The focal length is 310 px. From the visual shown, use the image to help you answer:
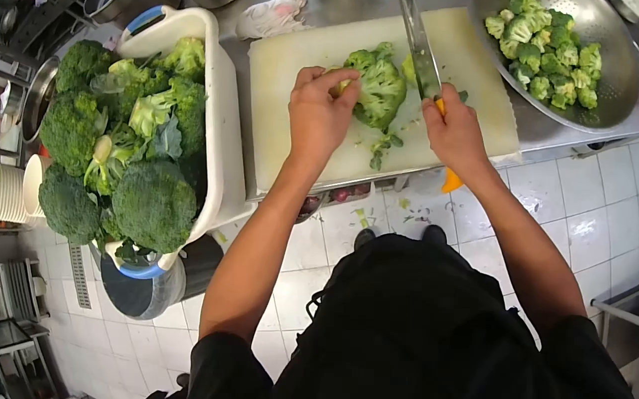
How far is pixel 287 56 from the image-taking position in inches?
20.65

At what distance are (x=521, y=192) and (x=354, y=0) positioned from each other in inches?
45.63

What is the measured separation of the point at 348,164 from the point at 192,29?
0.376m

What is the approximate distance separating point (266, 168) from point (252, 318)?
27.1cm

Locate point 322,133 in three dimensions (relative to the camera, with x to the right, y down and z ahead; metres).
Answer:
(0.003, -0.074, 0.340)

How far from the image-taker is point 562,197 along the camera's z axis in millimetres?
1186

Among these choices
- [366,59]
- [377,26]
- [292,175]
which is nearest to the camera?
[292,175]

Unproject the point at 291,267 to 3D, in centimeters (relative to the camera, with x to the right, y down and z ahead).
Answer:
(-13.5, 32.7, 144.7)

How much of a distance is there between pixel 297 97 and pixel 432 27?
318 mm

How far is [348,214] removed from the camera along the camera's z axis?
137.9 centimetres

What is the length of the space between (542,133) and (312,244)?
3.621 ft

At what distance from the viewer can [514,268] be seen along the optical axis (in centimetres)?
32.6

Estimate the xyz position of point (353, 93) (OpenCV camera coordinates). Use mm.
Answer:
(41, -133, 366)

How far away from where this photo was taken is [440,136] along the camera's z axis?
35.8cm

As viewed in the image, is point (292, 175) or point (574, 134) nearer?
point (292, 175)

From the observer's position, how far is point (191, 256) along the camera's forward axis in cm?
118.7

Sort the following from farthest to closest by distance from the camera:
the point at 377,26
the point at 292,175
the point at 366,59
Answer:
the point at 377,26
the point at 366,59
the point at 292,175

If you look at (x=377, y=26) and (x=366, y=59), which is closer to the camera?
(x=366, y=59)

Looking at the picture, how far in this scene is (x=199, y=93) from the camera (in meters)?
0.393

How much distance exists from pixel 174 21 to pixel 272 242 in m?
0.429

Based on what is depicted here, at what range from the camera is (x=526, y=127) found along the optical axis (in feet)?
1.566

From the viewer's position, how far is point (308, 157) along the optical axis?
342mm

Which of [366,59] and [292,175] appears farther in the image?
[366,59]
